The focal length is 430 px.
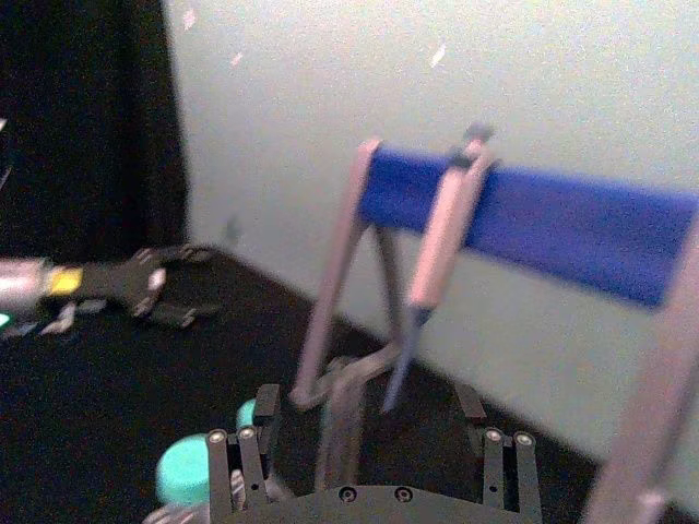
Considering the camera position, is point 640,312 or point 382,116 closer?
point 640,312

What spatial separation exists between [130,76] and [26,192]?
31.6cm

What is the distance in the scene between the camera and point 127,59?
2.937 ft

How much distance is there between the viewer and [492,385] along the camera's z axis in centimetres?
48.5

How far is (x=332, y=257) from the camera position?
42.9cm

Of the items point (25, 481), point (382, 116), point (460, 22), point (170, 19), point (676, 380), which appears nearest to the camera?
point (676, 380)

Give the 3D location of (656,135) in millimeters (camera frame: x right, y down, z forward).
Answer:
(240, -98, 330)

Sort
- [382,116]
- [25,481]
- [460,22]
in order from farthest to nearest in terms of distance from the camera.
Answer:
[382,116], [460,22], [25,481]

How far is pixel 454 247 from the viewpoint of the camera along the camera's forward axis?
319 millimetres

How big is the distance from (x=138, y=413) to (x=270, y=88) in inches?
20.09

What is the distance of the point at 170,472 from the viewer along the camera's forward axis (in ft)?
0.709

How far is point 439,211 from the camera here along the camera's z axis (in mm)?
313

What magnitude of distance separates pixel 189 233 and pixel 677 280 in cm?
99.6

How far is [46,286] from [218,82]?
0.561 m

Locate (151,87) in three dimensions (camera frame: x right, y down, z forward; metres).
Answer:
(-0.415, -0.371, 0.906)

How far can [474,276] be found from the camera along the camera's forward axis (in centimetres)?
47.6

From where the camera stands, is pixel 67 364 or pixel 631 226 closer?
pixel 631 226

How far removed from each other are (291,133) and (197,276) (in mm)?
309

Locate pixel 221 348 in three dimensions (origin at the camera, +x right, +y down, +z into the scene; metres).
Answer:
(-0.162, 0.112, 0.555)

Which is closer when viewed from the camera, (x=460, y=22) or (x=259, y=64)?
(x=460, y=22)

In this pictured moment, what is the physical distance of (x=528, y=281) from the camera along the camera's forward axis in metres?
0.430

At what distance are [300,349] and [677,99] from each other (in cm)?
45.8

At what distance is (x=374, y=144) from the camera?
1.348 feet
